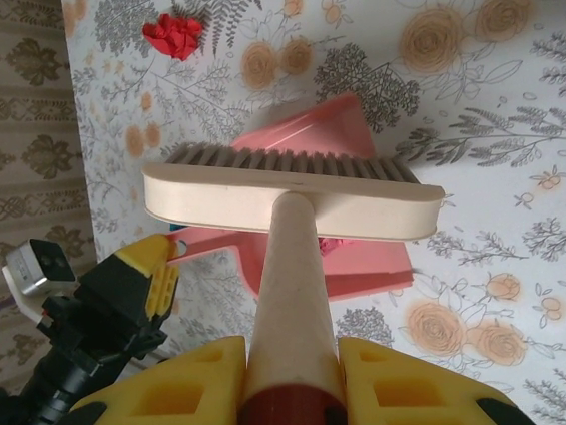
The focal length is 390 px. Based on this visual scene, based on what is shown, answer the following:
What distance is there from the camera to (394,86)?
26.5 cm

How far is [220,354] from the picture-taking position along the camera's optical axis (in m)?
0.083

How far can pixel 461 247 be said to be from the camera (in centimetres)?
25.5

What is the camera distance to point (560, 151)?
213 millimetres

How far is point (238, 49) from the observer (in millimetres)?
346

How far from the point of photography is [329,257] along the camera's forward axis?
0.318m

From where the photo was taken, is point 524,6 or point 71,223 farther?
point 71,223

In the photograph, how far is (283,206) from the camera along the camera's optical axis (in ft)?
0.562

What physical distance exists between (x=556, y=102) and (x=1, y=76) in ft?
2.168

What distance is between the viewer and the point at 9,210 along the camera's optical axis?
22.34 inches

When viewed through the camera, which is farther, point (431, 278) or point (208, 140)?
point (208, 140)

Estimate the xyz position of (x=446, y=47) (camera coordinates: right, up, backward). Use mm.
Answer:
(102, 103, -240)

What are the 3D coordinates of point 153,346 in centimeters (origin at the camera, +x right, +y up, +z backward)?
(-11.0, -11.4, -33.5)

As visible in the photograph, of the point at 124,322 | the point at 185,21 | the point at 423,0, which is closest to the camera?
the point at 423,0

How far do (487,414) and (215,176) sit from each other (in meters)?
0.151

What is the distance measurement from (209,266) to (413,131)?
25.8 centimetres

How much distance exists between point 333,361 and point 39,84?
67.0 centimetres

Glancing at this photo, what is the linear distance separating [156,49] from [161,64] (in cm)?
2.7

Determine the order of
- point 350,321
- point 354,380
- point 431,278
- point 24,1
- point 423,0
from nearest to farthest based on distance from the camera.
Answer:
1. point 354,380
2. point 423,0
3. point 431,278
4. point 350,321
5. point 24,1

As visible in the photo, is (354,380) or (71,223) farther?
(71,223)

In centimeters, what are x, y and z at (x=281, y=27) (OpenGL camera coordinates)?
(-0.1, 15.0, -31.4)

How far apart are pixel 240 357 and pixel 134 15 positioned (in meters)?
0.462

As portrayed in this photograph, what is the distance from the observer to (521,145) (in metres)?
0.224
